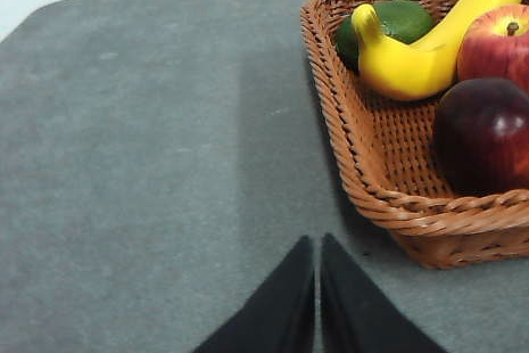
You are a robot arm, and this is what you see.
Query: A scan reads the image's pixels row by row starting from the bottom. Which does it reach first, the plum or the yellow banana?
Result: the plum
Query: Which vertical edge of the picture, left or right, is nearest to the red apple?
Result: right
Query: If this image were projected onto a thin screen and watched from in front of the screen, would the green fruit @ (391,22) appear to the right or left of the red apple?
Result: left
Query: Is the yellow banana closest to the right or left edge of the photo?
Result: right
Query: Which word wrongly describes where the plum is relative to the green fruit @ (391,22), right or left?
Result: left
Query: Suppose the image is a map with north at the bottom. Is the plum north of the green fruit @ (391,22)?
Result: yes
